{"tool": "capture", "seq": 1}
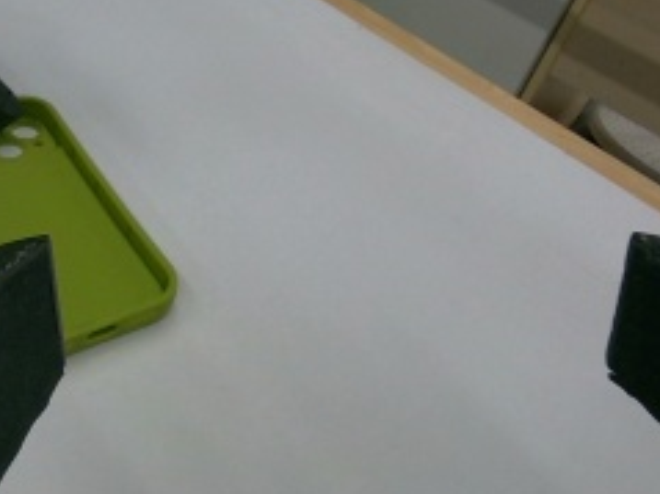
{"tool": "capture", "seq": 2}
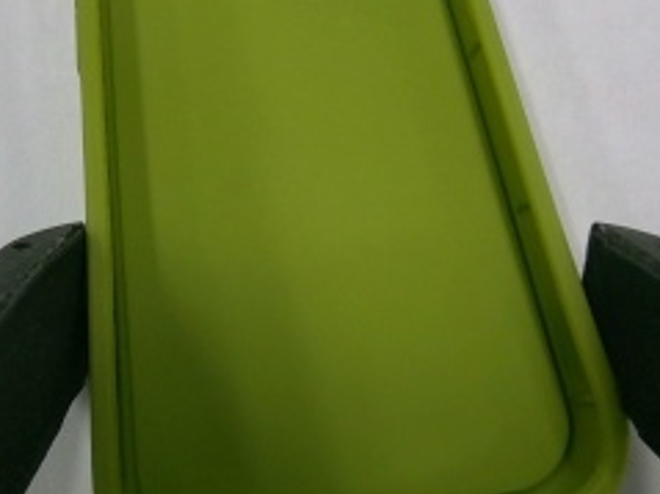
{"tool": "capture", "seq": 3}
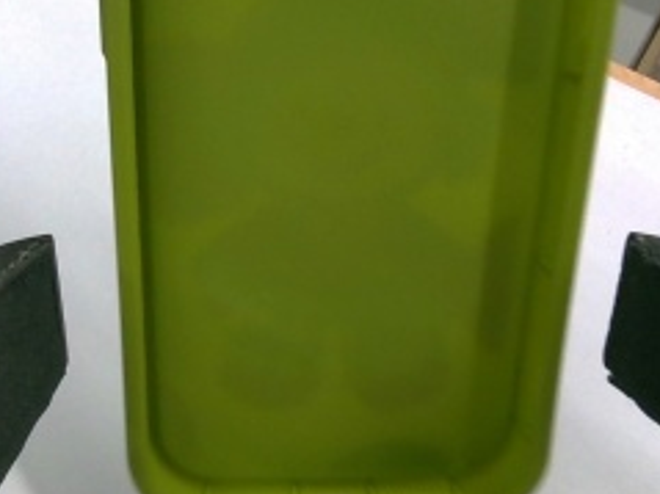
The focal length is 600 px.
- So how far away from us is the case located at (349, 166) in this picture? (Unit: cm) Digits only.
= 11.2
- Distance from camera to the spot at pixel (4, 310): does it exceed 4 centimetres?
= Yes.
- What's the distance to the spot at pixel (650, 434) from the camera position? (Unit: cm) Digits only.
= 19.1
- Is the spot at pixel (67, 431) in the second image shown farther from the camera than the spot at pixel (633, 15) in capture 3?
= No.
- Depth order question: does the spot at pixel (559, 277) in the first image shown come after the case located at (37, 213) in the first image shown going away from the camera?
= Yes.
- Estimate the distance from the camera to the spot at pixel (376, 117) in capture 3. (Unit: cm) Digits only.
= 11.0
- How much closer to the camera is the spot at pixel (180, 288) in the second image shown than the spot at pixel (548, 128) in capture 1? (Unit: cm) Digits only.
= 44.9
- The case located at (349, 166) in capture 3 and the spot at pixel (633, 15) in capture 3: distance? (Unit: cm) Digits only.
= 147.5
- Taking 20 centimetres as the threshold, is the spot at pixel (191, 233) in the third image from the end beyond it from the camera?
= Yes.
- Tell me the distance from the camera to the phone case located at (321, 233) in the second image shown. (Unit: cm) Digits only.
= 9.5
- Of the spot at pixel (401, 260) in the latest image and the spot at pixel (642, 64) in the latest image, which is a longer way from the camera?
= spot at pixel (642, 64) in the latest image
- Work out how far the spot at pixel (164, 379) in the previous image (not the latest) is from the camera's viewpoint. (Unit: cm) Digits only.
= 8.5
